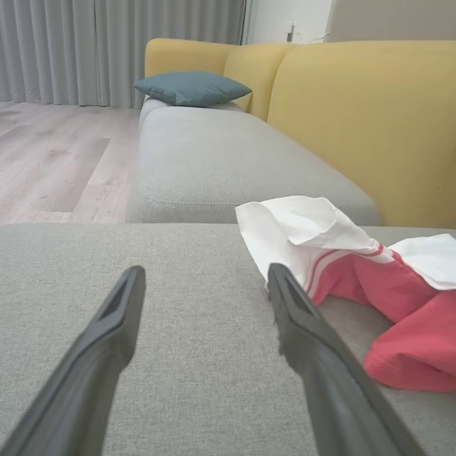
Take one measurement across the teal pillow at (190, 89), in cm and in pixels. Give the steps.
Physical span ≈ 62.7 cm
Edge pixels: (136, 89), (250, 89)
Span in pixels = 250 − 136 = 114 px
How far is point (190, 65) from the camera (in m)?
2.564
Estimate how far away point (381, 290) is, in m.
0.269
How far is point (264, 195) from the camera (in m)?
0.654
